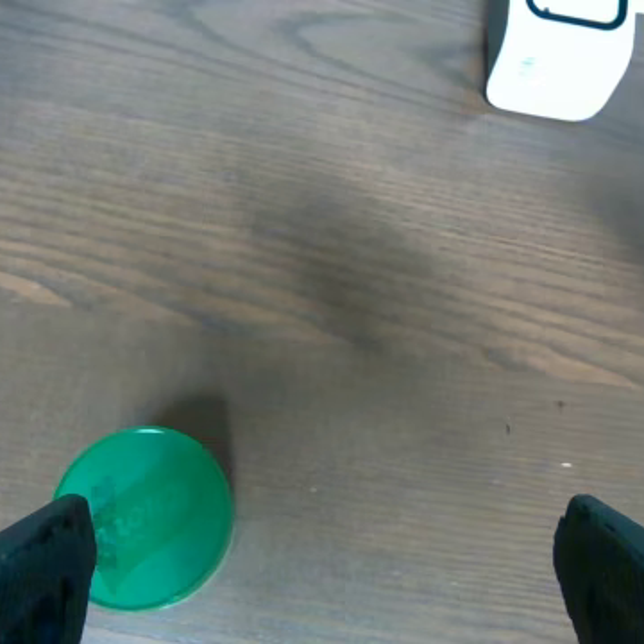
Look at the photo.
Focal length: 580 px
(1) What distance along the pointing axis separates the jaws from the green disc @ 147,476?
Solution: 9.6 cm
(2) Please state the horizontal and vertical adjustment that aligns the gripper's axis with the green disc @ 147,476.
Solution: left 6.3 cm and down 7.3 cm
